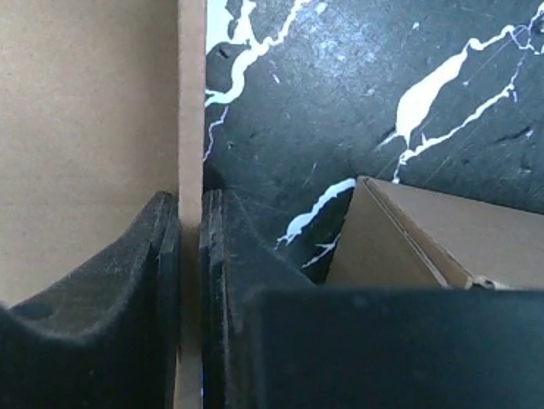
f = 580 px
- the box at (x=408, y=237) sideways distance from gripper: 5cm right
